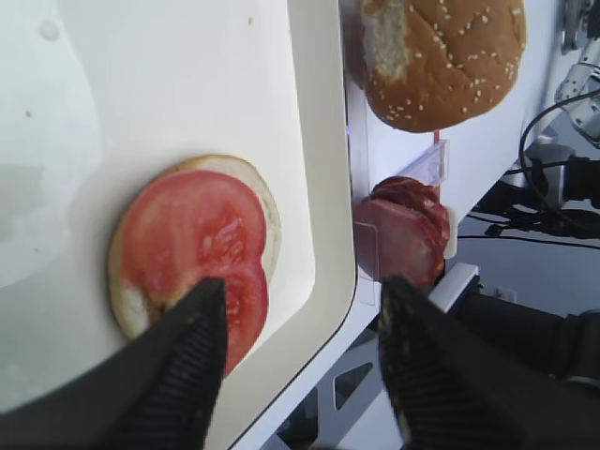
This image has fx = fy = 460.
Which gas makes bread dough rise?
Carbon dioxide
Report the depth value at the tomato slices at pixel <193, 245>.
The depth is 17.2 cm.
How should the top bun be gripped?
Gently by its sides, without squashing it.
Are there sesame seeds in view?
Yes, there are sesame seeds in view.
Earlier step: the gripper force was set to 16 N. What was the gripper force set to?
The gripper force was set to 16 N.
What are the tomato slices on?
The tomato slices are on a round, pale piece of bread.
